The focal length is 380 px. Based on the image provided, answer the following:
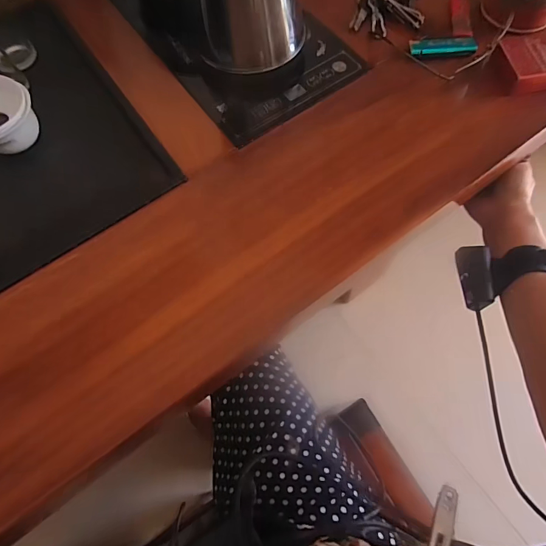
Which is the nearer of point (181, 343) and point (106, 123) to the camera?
point (181, 343)

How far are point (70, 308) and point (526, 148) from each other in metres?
0.513

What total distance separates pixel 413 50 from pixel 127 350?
0.437 metres

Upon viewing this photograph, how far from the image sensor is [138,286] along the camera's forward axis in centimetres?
34.2

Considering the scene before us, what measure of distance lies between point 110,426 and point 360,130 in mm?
359

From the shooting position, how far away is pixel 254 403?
505 mm

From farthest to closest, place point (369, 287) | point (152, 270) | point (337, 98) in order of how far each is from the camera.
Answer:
point (369, 287) > point (337, 98) > point (152, 270)

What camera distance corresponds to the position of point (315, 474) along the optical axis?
46.1cm

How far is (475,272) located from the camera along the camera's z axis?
393 mm

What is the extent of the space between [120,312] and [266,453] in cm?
26.9

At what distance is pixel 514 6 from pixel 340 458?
1.892ft

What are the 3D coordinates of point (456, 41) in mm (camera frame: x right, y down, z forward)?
(212, -267, 413)

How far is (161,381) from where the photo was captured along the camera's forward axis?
1.044 feet

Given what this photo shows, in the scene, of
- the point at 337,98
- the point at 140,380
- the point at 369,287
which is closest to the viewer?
the point at 140,380

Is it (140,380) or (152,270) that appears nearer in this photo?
(140,380)

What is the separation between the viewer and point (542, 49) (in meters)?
0.377

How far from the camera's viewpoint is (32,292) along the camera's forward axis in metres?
0.346

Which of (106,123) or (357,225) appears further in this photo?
(106,123)

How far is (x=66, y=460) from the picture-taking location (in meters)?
0.298

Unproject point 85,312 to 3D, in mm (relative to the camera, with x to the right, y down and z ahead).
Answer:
(-160, 33, 334)

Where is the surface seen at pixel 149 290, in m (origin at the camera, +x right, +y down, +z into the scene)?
(-0.108, 0.015, 0.340)

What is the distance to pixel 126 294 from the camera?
0.339m

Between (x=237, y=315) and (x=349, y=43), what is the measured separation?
0.360 m
